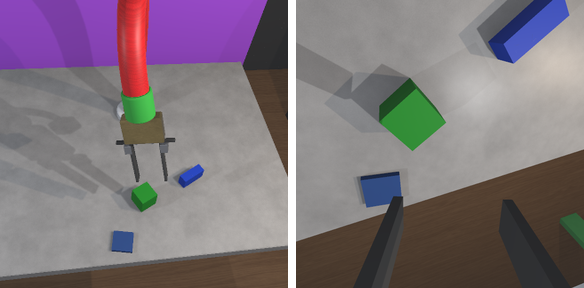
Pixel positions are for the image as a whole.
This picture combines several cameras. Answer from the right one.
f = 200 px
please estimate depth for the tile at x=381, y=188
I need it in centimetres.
about 27.4 cm
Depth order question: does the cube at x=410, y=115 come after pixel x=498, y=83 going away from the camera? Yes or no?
no
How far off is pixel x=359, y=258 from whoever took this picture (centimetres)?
about 179.3 cm
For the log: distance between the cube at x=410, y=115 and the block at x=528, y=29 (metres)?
about 0.140 m
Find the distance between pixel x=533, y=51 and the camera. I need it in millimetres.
about 239 mm
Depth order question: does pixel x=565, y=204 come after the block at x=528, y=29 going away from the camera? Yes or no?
yes
